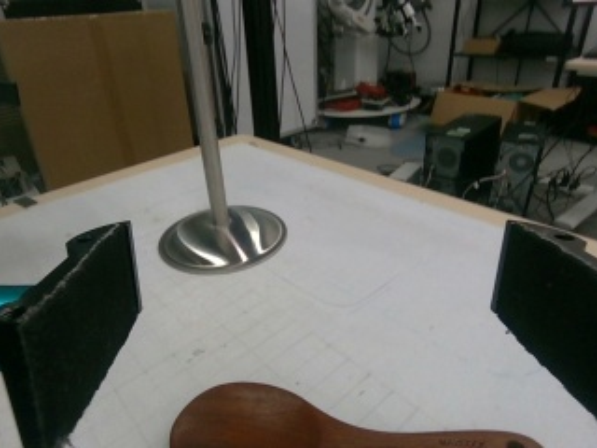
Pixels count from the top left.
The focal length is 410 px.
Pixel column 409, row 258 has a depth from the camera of 0.4 metres.
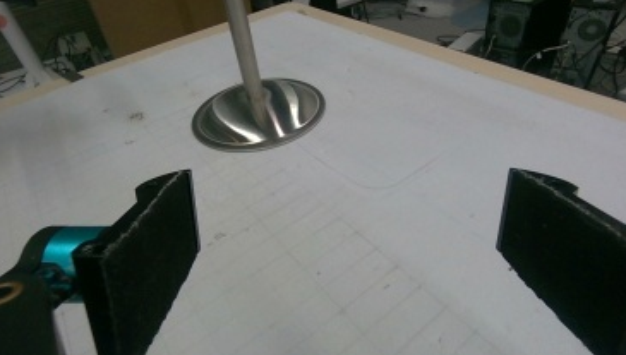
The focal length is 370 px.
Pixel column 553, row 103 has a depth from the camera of 0.4 metres.
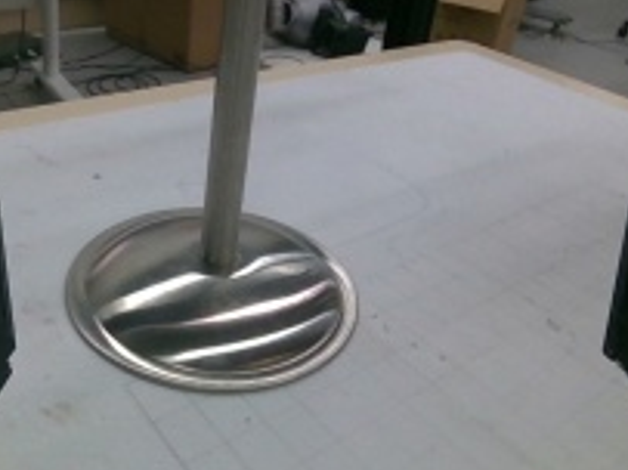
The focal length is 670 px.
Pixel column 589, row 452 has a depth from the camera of 0.3 metres.
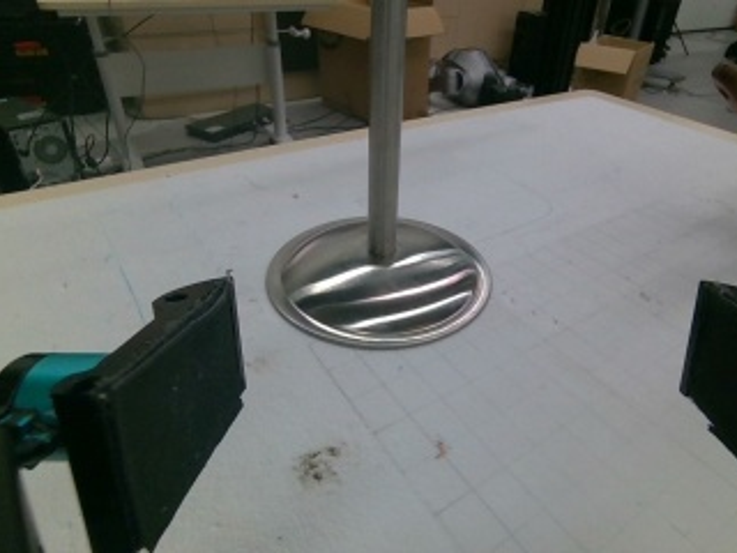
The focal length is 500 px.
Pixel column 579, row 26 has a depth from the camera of 1.6 metres.
